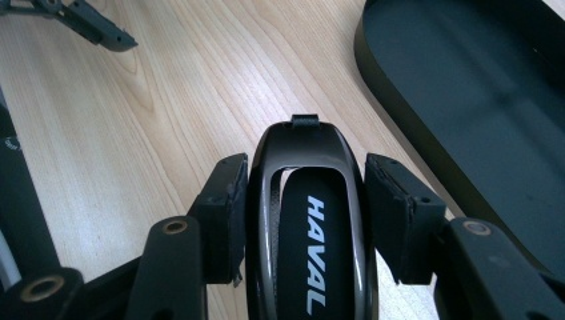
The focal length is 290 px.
Estimate the distance between the camera and the point at (220,40). -> 25.5 cm.
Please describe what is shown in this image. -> A black gripper holds a dark key fob marked "HAVAL" above a light wood-grain surface, with a dark tray-like object at the right.
how far is the black car key fob at (313,220) from the point at (281,38) in real life -> 21.3 cm.
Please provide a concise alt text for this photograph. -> A Haval key fob held between the black jaws of a gripper over a wood-grain surface.
distance camera the black car key fob at (313,220) -> 8.7 cm.
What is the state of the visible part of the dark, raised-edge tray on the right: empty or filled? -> It appears empty.
